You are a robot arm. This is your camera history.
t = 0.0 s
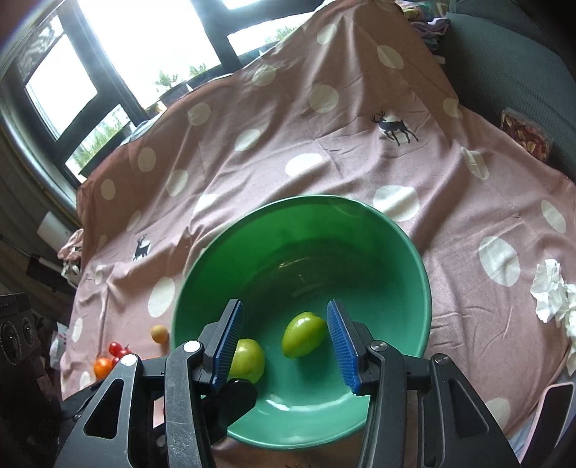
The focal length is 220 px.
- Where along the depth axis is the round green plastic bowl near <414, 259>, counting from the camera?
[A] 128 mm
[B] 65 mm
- [A]
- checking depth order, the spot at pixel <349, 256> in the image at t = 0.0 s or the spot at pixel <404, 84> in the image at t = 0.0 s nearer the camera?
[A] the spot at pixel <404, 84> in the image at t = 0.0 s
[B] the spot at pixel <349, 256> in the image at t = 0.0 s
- [B]
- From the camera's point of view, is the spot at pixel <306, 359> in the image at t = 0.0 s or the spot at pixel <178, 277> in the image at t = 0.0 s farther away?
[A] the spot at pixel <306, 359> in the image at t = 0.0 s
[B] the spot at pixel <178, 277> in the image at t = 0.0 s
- [B]
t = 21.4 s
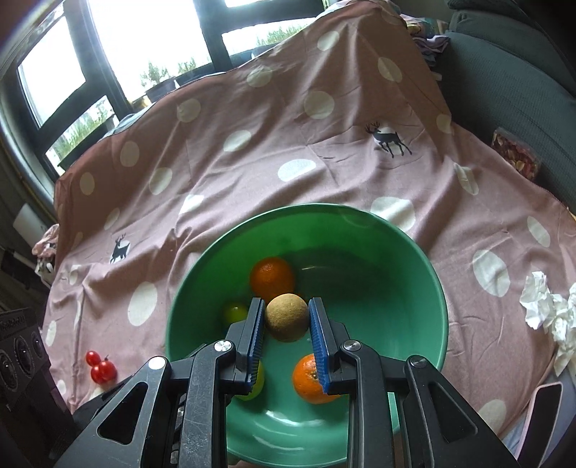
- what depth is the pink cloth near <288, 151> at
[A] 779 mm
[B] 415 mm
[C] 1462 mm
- [B]
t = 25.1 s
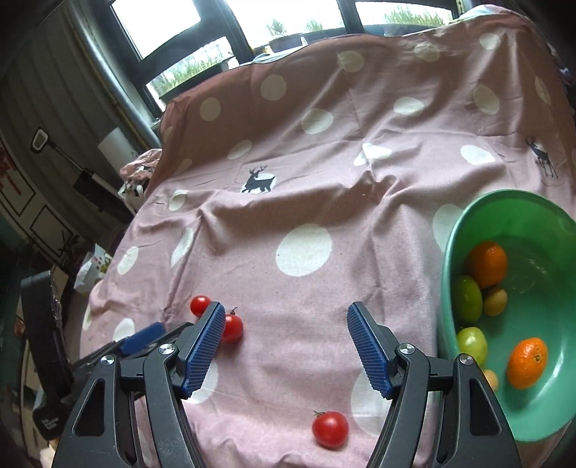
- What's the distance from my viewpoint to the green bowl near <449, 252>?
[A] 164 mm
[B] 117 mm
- [B]
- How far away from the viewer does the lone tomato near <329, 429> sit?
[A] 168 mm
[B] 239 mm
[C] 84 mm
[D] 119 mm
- [D]
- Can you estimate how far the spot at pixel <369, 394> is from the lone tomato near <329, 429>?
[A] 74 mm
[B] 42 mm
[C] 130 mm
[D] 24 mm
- [B]
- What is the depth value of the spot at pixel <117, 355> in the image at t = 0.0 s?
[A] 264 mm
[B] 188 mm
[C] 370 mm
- [A]
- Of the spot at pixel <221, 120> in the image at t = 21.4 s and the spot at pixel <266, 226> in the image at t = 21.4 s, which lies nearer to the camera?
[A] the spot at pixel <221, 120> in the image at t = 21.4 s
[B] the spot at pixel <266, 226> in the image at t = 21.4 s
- [B]
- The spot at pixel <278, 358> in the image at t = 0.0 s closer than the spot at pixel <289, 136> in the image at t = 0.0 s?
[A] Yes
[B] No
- [A]
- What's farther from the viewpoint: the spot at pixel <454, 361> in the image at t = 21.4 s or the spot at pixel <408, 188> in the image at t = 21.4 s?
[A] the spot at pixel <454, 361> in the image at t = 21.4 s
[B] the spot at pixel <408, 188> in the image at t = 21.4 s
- [B]
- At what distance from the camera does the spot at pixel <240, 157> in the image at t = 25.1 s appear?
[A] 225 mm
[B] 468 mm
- [B]
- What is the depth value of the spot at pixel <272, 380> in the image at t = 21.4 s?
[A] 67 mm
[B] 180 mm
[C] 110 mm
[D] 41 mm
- [B]
